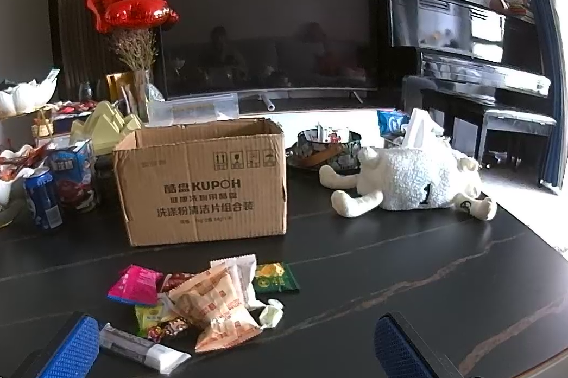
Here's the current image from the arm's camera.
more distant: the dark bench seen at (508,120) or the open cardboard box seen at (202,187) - The dark bench.
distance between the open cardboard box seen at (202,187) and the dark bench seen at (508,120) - 1.86 m.
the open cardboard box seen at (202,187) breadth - 0.23 m.
